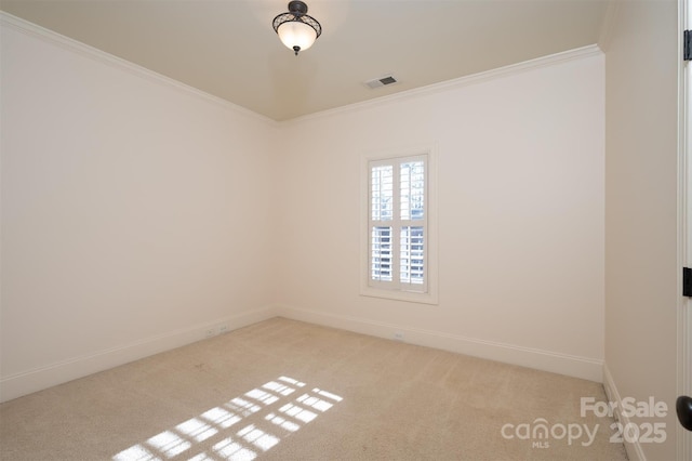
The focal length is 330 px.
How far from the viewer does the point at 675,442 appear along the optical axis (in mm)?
1231

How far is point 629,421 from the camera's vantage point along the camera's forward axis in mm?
1880

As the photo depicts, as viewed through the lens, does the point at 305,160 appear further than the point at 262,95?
Yes

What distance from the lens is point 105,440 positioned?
6.55ft

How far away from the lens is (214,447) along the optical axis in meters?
1.95

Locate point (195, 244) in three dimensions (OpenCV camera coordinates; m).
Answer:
(-1.73, 0.16, 3.79)

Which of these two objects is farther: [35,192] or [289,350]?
[289,350]

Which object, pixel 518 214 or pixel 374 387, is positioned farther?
pixel 518 214

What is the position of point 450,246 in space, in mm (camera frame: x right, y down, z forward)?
(1103, 166, 3488)

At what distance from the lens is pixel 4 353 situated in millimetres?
2443

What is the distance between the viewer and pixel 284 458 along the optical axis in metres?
1.85

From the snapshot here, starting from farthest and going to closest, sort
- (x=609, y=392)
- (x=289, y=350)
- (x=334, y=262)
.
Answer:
1. (x=334, y=262)
2. (x=289, y=350)
3. (x=609, y=392)

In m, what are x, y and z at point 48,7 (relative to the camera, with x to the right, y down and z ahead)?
(-2.13, -1.60, 2.36)

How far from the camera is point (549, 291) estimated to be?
9.80ft

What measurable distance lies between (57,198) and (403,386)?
10.6ft

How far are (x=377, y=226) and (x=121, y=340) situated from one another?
2.86 metres

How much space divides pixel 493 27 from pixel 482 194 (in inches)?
56.8

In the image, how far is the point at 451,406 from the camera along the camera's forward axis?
2383 millimetres

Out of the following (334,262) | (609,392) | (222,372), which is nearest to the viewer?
(609,392)

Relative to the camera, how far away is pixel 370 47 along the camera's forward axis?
2.85 m

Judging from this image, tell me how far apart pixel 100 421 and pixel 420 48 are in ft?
12.2

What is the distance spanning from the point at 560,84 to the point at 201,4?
9.90ft

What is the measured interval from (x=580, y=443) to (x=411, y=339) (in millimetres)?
1836
